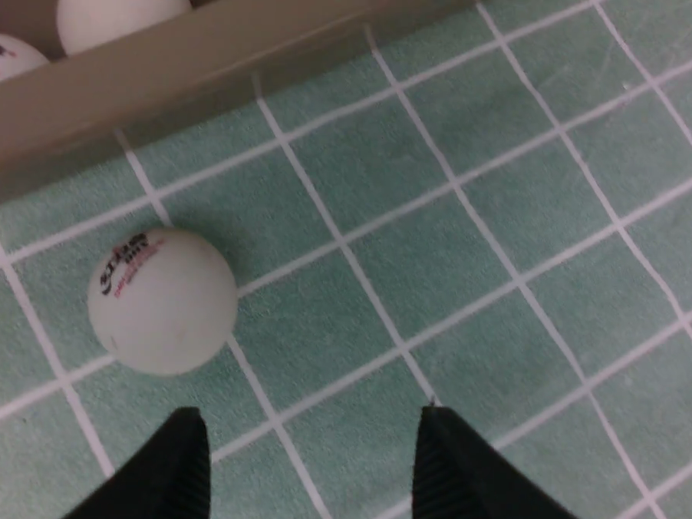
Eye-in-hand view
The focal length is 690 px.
What's one of the table tennis balls's width? In millimeters, please. No need to be exact. 40mm
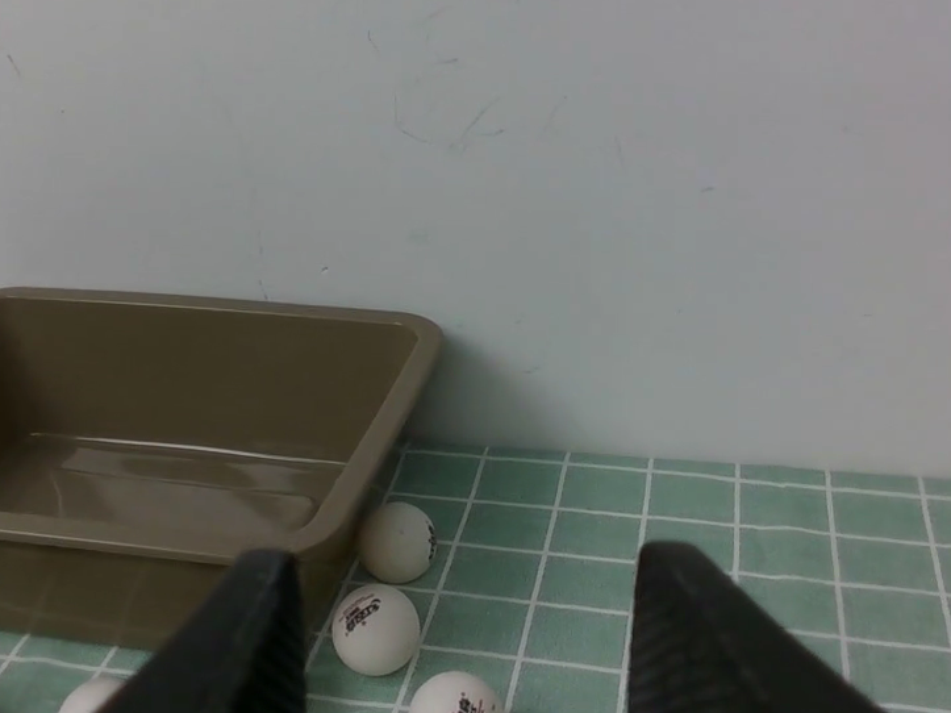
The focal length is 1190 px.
What's the balls's width? In millimeters, please. No need to be exact. 41mm
